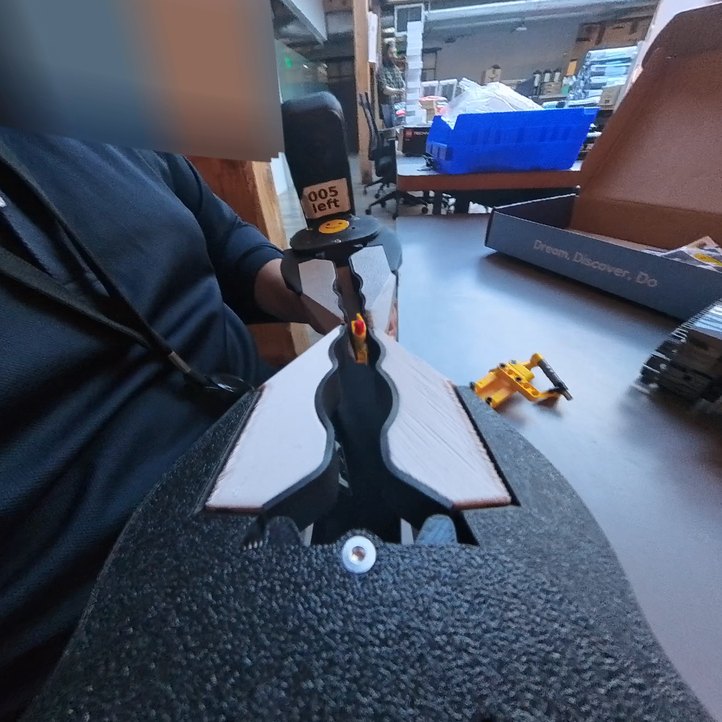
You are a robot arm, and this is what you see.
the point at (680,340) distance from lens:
23.0 centimetres
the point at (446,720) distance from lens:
3.6 centimetres
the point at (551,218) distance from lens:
54.8 centimetres
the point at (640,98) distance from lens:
49.7 centimetres
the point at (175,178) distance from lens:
32.1 centimetres
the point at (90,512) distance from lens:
14.8 centimetres
